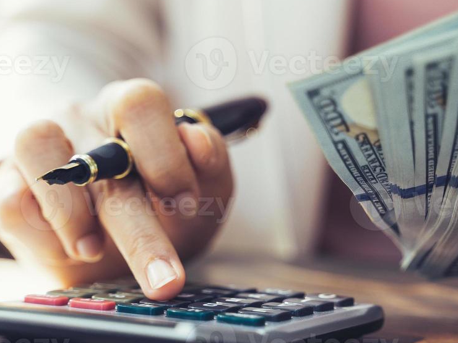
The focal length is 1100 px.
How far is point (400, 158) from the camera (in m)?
0.350
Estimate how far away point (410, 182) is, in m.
0.362
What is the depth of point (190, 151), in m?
0.489
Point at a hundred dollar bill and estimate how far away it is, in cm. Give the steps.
Pixel: (358, 118)
Edge pixels: (342, 180), (397, 38)
Span in the image = sqrt((397 - 342)^2 + (180 - 38)^2) = 152 px
True span: about 4.9 cm
Depth = focal length * true span / span in the image = 1100 * 4.9 / 152 = 35.5 cm
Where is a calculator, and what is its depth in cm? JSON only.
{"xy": [169, 325], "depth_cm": 31.7}
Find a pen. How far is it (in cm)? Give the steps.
Pixel: (120, 150)
Edge pixels: (36, 180), (265, 103)
Span in the image = sqrt((265 - 36)^2 + (180 - 103)^2) = 242 px
True span: about 9.8 cm
Depth = focal length * true span / span in the image = 1100 * 9.8 / 242 = 44.5 cm
